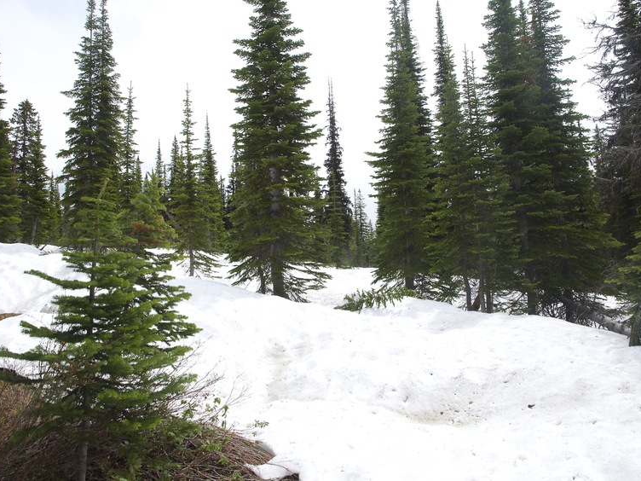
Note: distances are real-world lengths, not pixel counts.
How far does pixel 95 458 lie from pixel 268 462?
2.15 m

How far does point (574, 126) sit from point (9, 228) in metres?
31.0

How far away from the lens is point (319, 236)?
47.2 ft

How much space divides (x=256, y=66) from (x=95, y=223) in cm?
1273

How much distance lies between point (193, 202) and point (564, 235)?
2011 centimetres

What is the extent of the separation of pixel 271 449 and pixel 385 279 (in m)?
12.4

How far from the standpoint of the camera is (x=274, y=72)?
1445 centimetres

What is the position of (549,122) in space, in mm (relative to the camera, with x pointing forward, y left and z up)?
(14618, -9795, 5055)

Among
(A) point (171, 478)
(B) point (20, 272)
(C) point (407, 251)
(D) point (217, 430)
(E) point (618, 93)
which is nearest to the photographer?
(A) point (171, 478)

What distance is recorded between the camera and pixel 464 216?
1364 cm

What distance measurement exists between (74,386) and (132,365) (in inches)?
29.1

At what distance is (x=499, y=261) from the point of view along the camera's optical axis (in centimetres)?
1309

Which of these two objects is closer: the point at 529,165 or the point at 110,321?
the point at 110,321

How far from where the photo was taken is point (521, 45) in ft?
48.0

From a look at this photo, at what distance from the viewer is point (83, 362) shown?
132 inches

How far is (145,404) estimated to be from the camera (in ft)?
14.0

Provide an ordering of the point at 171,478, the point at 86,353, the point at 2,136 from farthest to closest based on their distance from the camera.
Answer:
the point at 2,136 → the point at 171,478 → the point at 86,353

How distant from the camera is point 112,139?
21.1 m

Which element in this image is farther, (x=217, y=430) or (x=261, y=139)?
(x=261, y=139)

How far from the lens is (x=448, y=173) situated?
14.0m

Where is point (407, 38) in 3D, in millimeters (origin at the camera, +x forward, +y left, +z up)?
(27180, -6861, 15963)

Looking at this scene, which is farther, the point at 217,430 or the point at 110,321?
the point at 217,430

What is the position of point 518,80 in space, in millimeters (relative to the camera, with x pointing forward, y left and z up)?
(14470, -8388, 6764)
